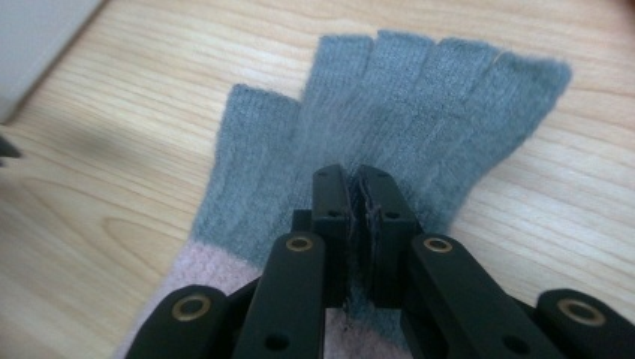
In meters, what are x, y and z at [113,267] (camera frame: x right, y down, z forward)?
(-0.081, 0.035, 0.128)

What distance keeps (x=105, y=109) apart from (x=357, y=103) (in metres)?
0.12

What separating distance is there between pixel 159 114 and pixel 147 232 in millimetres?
56

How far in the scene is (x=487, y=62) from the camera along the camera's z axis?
0.10m

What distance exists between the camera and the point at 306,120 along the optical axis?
11.2 cm

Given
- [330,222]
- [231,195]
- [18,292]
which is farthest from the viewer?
[18,292]

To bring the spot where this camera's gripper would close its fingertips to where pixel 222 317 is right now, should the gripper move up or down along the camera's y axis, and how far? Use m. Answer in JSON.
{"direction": "down", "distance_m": 0.017}

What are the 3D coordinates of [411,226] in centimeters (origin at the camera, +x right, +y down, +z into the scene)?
(2.1, 1.0, 7.1)

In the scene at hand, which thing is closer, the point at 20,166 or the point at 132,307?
the point at 132,307

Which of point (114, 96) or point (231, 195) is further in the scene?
point (114, 96)

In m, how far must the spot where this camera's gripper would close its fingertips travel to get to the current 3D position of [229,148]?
0.04

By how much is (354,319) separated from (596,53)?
0.490ft

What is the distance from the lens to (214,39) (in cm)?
16.3

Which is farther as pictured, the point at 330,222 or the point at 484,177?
the point at 484,177

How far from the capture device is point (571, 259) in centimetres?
10.9

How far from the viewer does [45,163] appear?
14.8 cm

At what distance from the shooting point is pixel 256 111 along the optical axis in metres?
0.12

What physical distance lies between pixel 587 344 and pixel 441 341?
0.02m

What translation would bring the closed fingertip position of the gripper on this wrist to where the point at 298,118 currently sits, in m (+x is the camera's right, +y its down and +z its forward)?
(-0.015, -0.027, 0.001)

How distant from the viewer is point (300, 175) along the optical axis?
0.10 m

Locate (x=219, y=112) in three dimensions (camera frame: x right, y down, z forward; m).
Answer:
(-0.044, -0.030, 0.147)

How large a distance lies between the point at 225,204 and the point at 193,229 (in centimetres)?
2.7

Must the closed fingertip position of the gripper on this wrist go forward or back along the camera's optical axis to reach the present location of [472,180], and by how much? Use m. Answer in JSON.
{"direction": "back", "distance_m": 0.019}

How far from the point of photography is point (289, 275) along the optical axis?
0.195 ft

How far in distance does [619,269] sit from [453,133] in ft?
0.24

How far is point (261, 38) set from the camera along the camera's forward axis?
160mm

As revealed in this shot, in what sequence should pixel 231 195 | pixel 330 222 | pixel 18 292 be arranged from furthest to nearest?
1. pixel 18 292
2. pixel 231 195
3. pixel 330 222
